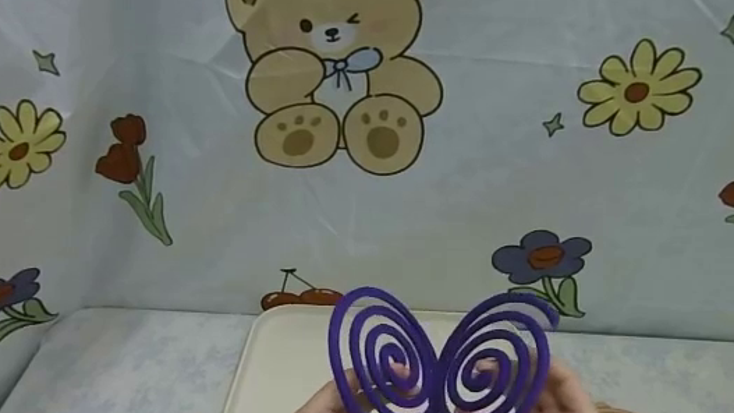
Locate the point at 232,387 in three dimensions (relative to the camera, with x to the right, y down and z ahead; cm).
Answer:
(-14.1, 20.8, 65.9)

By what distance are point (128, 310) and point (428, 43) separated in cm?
49.5

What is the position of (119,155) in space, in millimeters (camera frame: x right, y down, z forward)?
(-248, -54, 679)

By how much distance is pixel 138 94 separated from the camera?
640mm

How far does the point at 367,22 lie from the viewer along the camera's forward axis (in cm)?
54.3

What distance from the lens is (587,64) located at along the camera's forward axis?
0.540 meters

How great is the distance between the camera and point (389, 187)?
643mm

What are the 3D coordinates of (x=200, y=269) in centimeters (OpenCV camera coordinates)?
(-18.5, 7.8, 72.8)

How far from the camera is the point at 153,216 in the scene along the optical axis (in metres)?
0.677

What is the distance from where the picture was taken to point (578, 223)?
637 millimetres

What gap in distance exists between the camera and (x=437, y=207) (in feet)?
2.119

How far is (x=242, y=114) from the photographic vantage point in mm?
587

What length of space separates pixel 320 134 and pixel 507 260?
0.240 metres

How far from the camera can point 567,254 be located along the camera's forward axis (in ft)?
2.176
